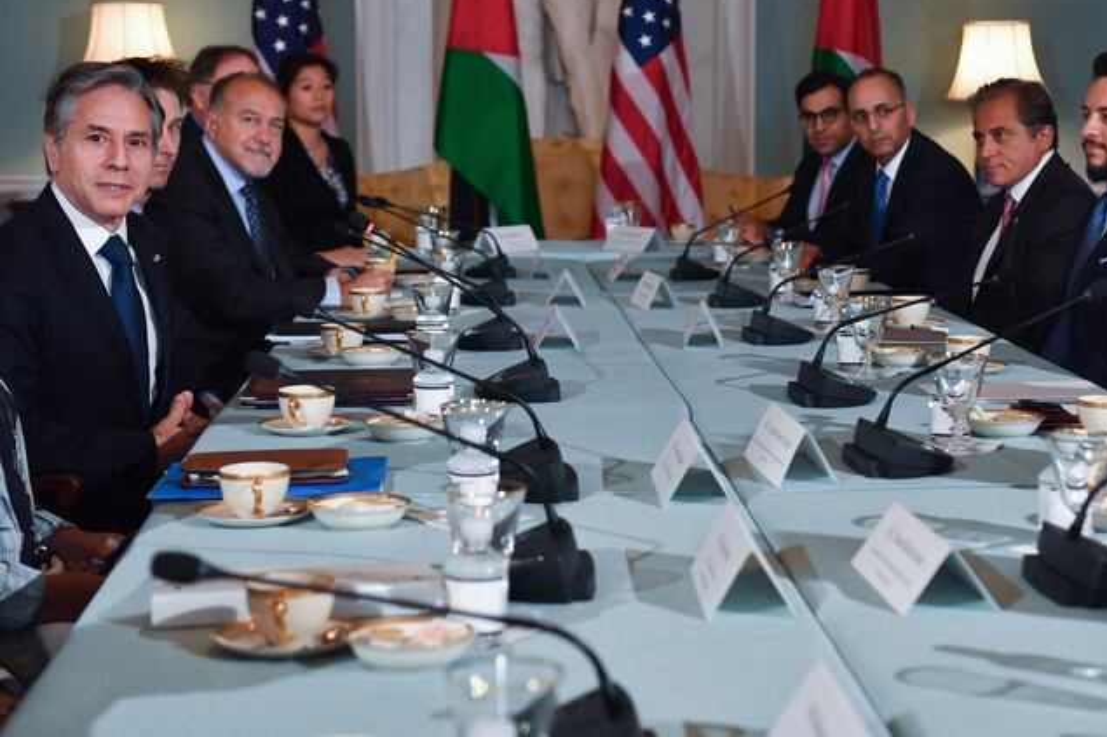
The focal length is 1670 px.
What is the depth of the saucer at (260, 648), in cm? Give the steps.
Edges: (212, 640), (349, 639)
True size ≈ 12.6 cm
Apparent size = √((349 − 212)² + (640 − 639)²) = 137 px
Distance from the camera = focal length × true size / apparent size = 1670 × 12.6 / 137 = 153.6 cm
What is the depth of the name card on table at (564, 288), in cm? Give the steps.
Edges: (547, 298), (585, 298)
True size ≈ 10.8 cm
Apparent size = 585 − 547 = 38 px
Distance from the camera = focal length × true size / apparent size = 1670 × 10.8 / 38 = 474.6 cm
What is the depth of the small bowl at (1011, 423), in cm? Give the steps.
Edges: (969, 421), (1042, 422)
True size ≈ 11.5 cm
Apparent size = √((1042 − 969)² + (422 − 421)²) = 73 px
Distance from the camera = focal length × true size / apparent size = 1670 × 11.5 / 73 = 263.1 cm
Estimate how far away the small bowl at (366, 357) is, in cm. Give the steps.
Edges: (339, 355), (401, 355)
True size ≈ 12.5 cm
Apparent size = 401 − 339 = 62 px
Distance from the camera = focal length × true size / apparent size = 1670 × 12.5 / 62 = 336.7 cm
